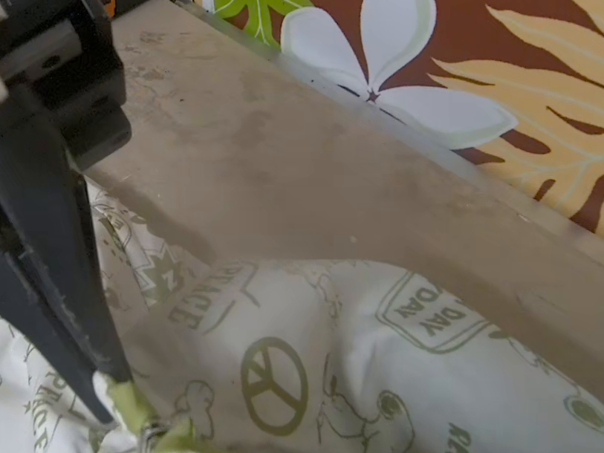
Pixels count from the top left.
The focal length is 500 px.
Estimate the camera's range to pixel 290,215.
37.9 centimeters
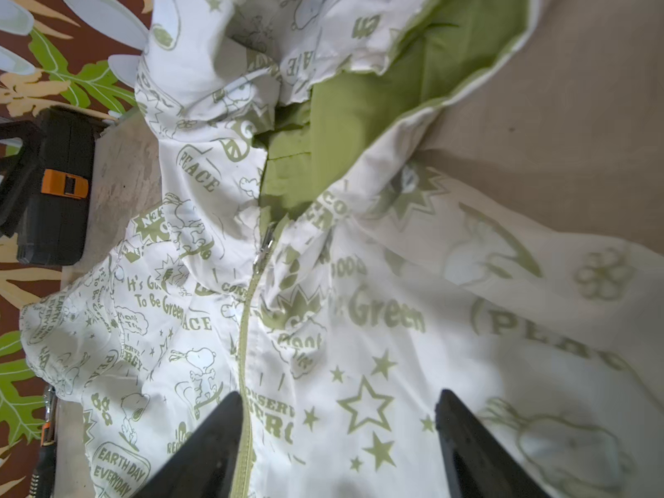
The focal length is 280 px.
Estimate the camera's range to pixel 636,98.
9.3 centimeters
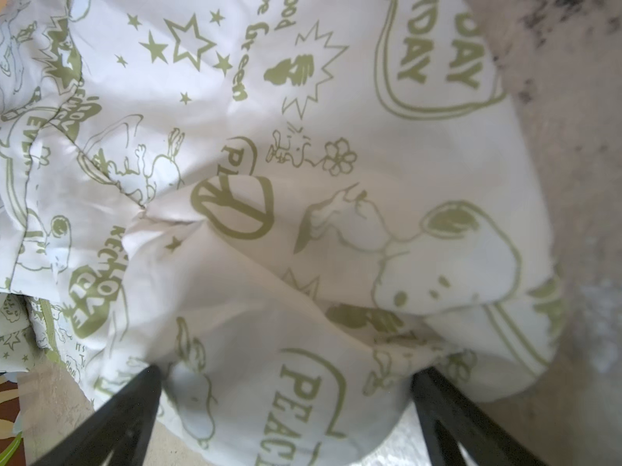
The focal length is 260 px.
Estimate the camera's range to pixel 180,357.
7.9 centimeters
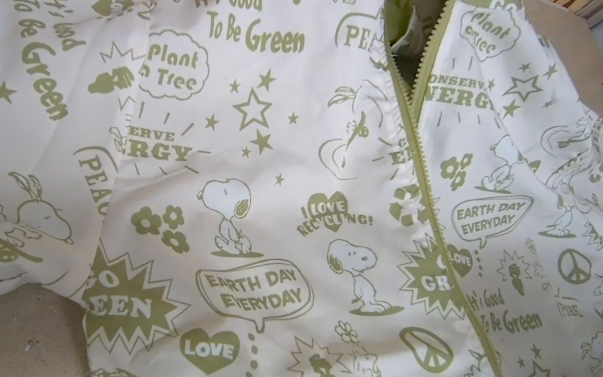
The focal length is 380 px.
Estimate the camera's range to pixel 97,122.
20.4 centimeters
